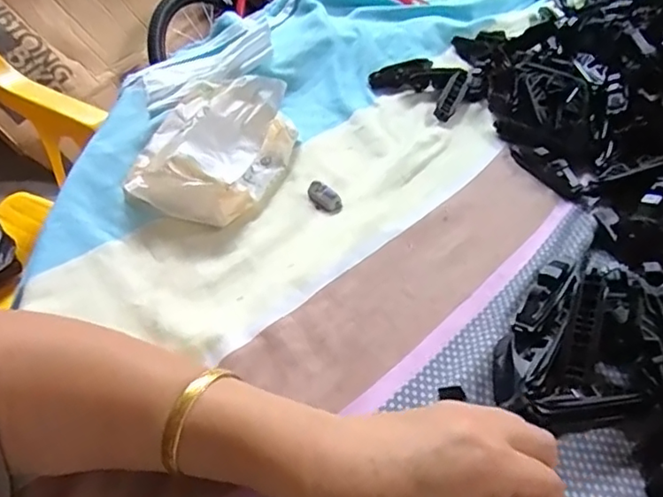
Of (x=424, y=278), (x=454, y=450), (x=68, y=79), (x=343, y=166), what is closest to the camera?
(x=454, y=450)

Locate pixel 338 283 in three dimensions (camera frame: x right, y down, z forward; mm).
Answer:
(5, 24, 392)

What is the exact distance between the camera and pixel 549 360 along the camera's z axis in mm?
337

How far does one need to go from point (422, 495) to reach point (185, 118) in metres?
0.366

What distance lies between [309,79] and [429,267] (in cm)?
27.8

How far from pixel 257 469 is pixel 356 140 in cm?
34.1

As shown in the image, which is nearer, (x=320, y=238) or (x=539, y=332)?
(x=539, y=332)

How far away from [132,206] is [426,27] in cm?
42.5

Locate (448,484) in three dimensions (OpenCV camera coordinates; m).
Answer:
(0.049, 0.098, 0.237)

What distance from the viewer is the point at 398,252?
16.64 inches

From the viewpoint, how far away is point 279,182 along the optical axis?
1.567 ft

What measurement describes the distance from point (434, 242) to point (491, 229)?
5.0 centimetres

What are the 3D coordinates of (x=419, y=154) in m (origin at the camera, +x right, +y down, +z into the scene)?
(0.078, -0.084, 0.508)

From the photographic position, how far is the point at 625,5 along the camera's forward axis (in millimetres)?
662

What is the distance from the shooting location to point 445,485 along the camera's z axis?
0.778ft

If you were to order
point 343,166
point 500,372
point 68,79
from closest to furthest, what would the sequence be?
point 500,372 → point 343,166 → point 68,79

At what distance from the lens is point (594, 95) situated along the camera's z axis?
52.4 centimetres

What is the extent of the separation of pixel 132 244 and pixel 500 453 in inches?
11.92

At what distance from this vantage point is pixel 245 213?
17.56 inches

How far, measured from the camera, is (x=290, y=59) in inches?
23.87

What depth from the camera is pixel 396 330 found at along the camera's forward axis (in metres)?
0.374

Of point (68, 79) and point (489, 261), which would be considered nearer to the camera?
point (489, 261)

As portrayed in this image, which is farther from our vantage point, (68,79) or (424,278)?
(68,79)
